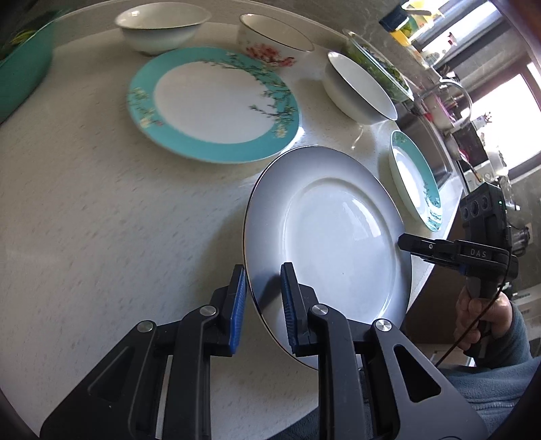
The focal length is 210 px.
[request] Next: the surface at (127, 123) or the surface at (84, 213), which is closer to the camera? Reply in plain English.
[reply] Looks like the surface at (84, 213).
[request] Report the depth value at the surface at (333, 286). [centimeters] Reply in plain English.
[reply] Maybe 15.4 cm.
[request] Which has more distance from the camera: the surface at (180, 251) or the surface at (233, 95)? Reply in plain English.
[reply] It would be the surface at (233, 95).
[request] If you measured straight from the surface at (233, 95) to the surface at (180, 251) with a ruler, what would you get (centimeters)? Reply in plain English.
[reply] Estimated: 18.2 cm.
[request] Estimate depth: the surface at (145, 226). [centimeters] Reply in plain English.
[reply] Somewhere near 13.9 cm.
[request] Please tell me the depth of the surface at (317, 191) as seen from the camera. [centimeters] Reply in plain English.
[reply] That's 16.3 cm.
